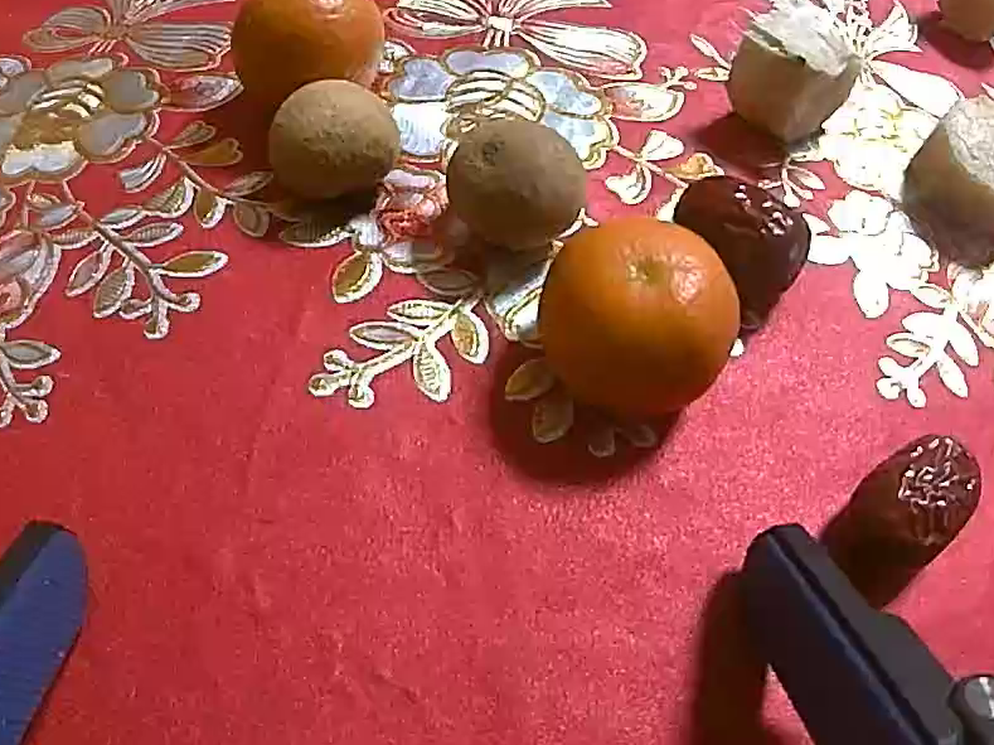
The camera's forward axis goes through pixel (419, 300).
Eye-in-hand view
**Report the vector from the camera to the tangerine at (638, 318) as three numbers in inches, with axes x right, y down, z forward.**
[1.3, 0.1, 4.4]

